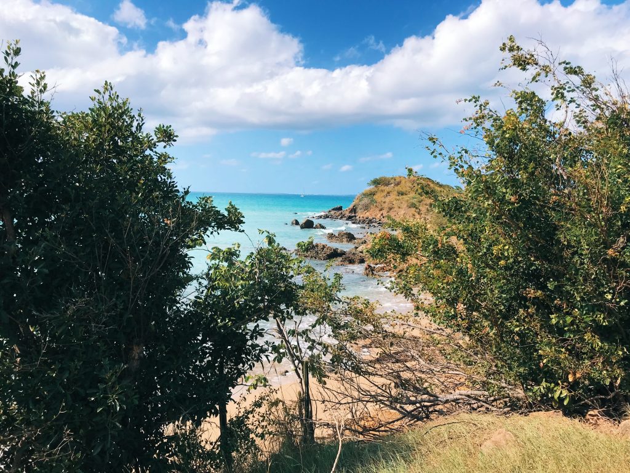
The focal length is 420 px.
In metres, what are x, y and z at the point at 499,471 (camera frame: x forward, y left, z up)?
(4.43, -1.94, -2.47)

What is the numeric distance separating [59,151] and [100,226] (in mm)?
946

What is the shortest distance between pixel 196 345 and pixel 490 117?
5.79m

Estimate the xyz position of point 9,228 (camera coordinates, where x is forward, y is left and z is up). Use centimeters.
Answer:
(445, 324, 9)

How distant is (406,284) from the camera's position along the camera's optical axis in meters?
8.27

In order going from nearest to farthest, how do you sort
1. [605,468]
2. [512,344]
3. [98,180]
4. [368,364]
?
[605,468]
[98,180]
[512,344]
[368,364]

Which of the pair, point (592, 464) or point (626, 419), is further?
point (626, 419)

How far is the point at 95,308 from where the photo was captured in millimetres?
4500

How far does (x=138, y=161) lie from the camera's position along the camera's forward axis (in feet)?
19.2

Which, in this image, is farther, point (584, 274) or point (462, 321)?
point (462, 321)

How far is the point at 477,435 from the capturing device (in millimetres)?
5684

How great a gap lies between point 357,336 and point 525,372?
3117mm

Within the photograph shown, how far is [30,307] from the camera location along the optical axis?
4.38 m

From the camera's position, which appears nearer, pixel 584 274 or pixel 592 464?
pixel 592 464

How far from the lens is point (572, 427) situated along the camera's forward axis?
5332 millimetres

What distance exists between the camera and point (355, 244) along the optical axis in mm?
41188

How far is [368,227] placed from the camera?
192 feet

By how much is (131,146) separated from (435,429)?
6023mm

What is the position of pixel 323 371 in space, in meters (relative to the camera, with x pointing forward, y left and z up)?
(7.66, -0.16, -2.46)

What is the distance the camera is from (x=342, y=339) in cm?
828

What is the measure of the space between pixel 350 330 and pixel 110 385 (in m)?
5.05

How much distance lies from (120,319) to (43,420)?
119 centimetres

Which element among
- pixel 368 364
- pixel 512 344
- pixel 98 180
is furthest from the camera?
pixel 368 364
